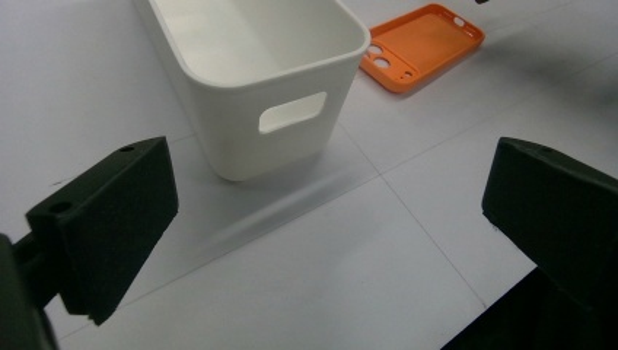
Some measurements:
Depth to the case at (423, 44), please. 0.323 meters
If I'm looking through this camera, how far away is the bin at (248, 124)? 0.161 meters
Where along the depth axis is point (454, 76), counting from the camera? 0.305 meters
